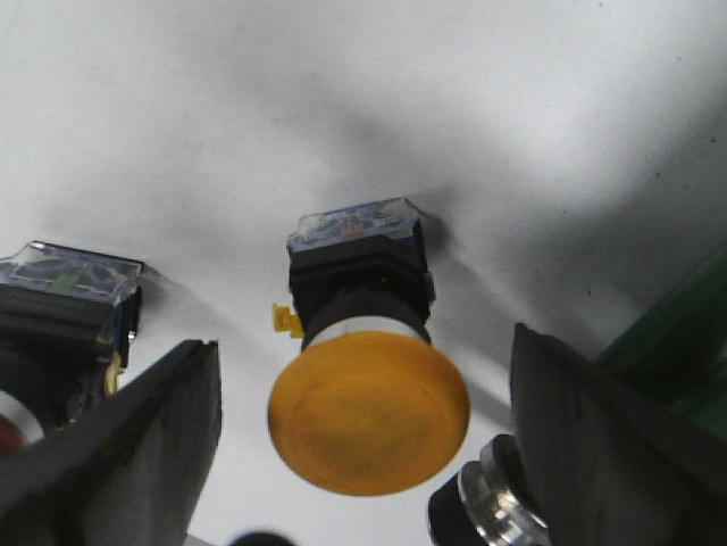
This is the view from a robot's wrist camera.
**Which is nearer in depth, the point at <703, 464> or the point at <392, 408>?**
Should be the point at <703, 464>.

**I need the actual distance from the point at <111, 362> to the point at <531, 232>, not the on-screen one.**
My estimate is 12.3 cm.

**Need depth of the point at <531, 232> from the camera.**
17.1 cm.

**The point at <77, 429> vs the point at <183, 184>: is the first one farther from the camera? Answer yes or no.**
No.

**quick q: the point at <111, 362> under 8 cm from the cam? Answer yes or no.**
No.

